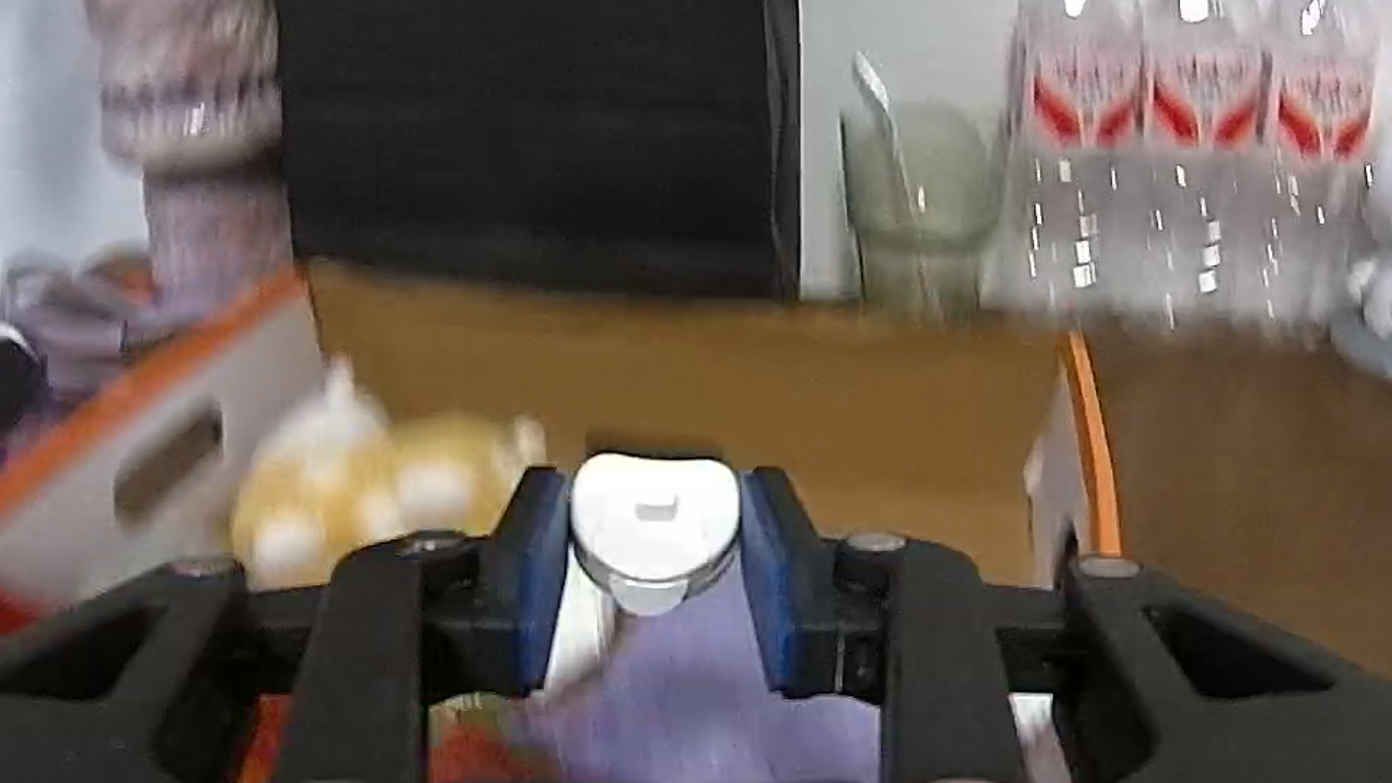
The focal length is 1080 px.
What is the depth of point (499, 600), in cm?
9.3
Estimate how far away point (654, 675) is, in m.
0.310
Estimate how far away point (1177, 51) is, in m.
0.461
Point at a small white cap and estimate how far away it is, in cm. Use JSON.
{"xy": [652, 525], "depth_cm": 12.3}
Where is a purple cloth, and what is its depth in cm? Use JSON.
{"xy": [685, 707], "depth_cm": 29.4}
